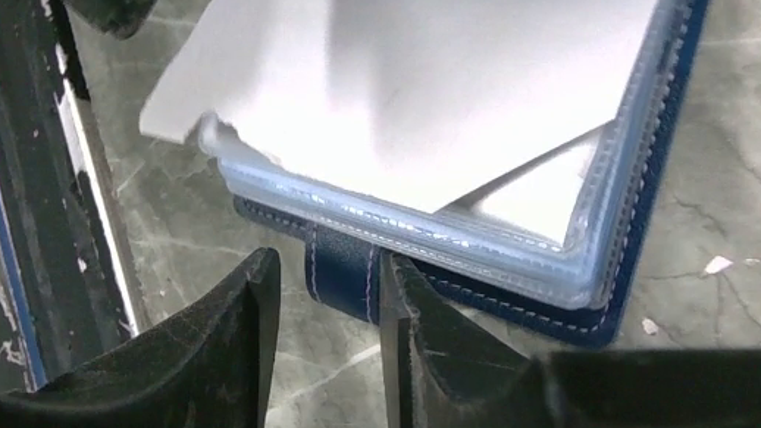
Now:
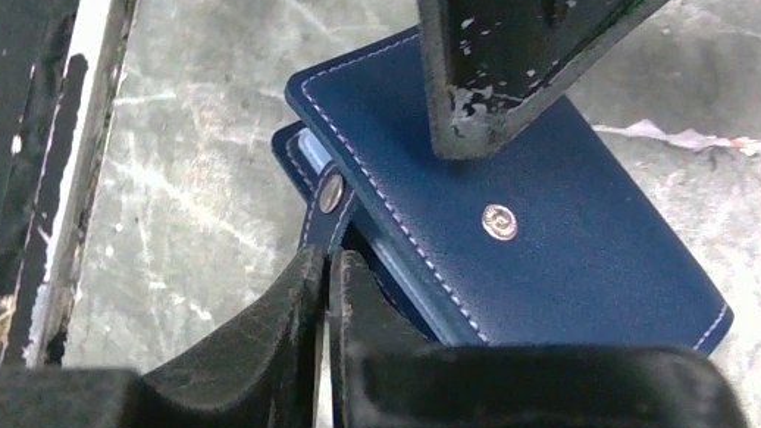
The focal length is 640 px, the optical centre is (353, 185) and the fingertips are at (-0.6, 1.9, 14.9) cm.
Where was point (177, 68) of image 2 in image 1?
[136, 138]
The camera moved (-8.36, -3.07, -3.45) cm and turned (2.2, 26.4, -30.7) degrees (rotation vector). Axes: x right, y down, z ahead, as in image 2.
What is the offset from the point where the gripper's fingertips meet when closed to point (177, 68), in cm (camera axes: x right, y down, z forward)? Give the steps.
Same point in image 1: (136, 138)
Lens distortion: small
Without the rotation = (136, 138) rotated by (-2.2, -26.4, 30.7) degrees = (-193, -78)
Shift in x = -193 - 177 = -370 px
Pixels from centre = -193 - 353 = -546 px
Depth = (focal length × move right - pixels from centre × move ahead) / shift = (640 × (-8.36) - (-546) × (-3.45)) / (-370) = (-5350.4 - 1883.7) / (-370) = -7234.1 / (-370) = 19.6 cm
Right of the camera = (x - centre x) × depth / focal length = (177 - 353) × 19.6 / 640 = -5.4 cm
Down from the camera = (y - centre y) × depth / focal length = (68 - 185) × 19.6 / 640 = -3.6 cm
Offset = (right, down, depth) - fingertips = (-5.4, -3.6, 19.6) - (-0.6, 1.9, 14.9) = (-4.8, -5.5, 4.7) cm
Would the fingertips close on that exact spot? no
